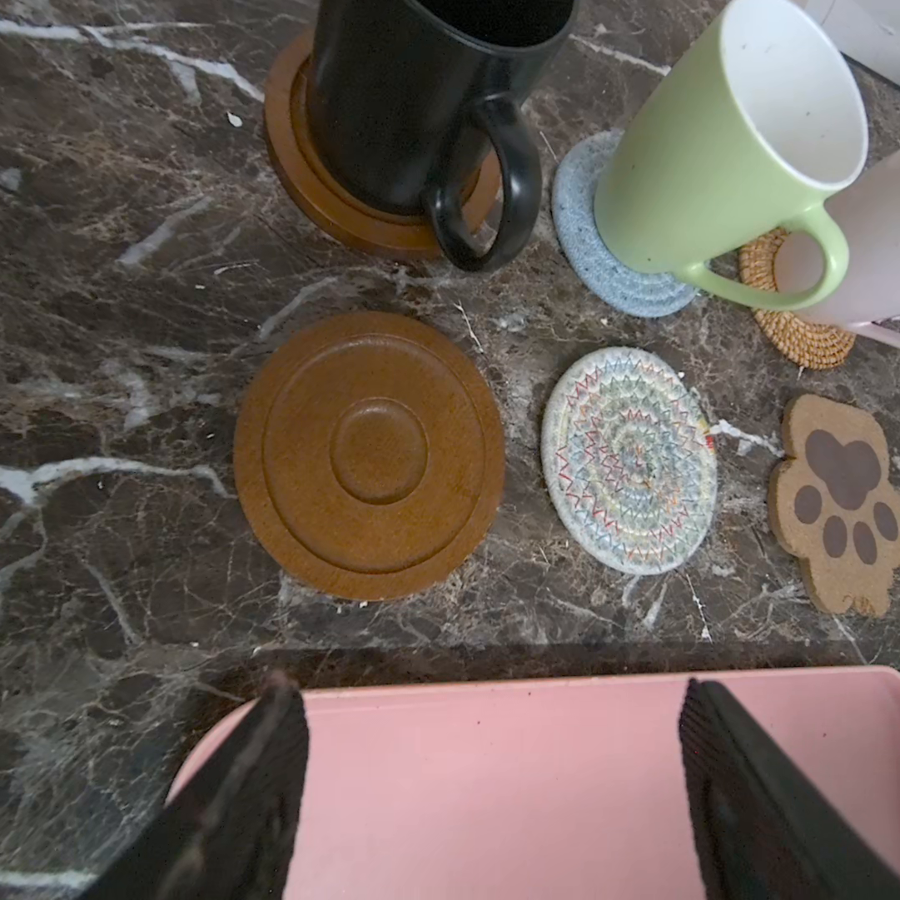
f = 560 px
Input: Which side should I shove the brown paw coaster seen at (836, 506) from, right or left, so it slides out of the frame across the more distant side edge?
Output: Right
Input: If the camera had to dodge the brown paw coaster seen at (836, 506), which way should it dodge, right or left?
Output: Left
